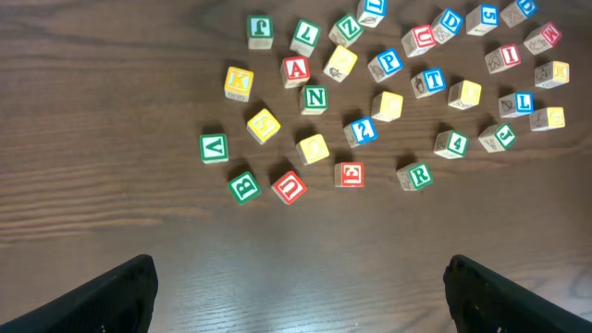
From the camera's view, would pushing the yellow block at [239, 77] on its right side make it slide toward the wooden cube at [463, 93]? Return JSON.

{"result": "no"}

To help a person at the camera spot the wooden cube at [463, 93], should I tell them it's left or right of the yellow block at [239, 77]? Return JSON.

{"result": "right"}

